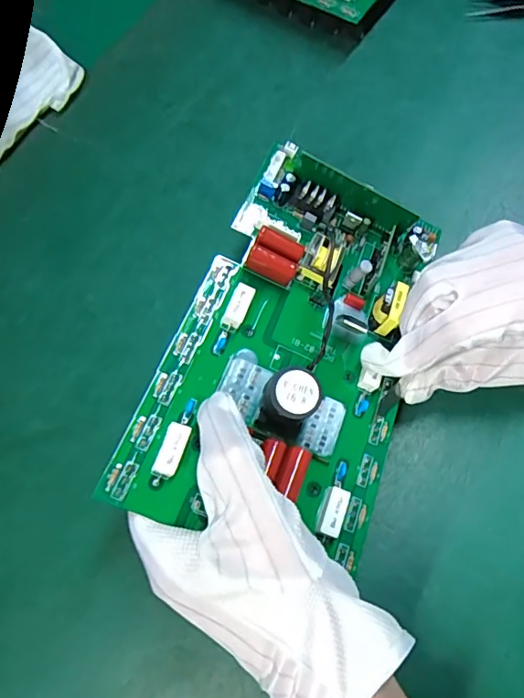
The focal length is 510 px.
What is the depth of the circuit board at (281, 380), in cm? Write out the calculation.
Endpoints: (361, 182), (188, 528)
Physical size ≈ 20.7 cm
Size in the image = √((361 − 188)² + (528 − 182)²) = 387 px
Depth = focal length × physical size ÷ size in the image = 510 × 20.7 ÷ 387 = 27.3 cm
